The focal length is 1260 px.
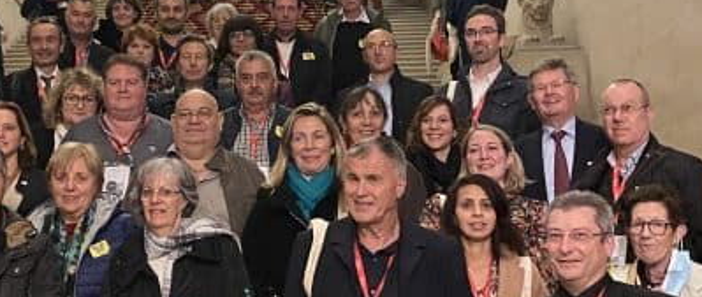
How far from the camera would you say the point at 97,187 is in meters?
4.78

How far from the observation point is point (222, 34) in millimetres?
7576

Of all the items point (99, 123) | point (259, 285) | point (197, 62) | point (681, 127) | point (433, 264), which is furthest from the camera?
point (681, 127)

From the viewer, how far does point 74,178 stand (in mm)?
4695

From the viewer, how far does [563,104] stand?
5.77 metres

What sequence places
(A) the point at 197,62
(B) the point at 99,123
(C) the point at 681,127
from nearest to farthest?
1. (B) the point at 99,123
2. (A) the point at 197,62
3. (C) the point at 681,127

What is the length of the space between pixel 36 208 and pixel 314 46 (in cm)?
301

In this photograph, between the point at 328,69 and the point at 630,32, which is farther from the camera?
the point at 630,32

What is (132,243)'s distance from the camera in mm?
4442

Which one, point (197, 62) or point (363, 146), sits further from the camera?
point (197, 62)

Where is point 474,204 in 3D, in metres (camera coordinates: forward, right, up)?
(4.45, 0.43, -0.20)

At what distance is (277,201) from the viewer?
500cm

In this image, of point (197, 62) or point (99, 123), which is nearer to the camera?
point (99, 123)

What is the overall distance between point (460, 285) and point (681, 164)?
4.38ft

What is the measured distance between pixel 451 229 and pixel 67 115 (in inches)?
107

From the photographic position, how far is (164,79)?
25.3 feet

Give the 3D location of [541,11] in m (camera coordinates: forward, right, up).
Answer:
(11.41, 1.69, 1.23)

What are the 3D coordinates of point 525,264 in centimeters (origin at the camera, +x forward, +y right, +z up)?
(442, 60, -40)

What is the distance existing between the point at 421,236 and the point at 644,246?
2.73 ft

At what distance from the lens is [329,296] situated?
4119 millimetres

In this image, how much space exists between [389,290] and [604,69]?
24.6 ft

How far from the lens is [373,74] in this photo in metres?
7.11

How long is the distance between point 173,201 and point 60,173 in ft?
1.81
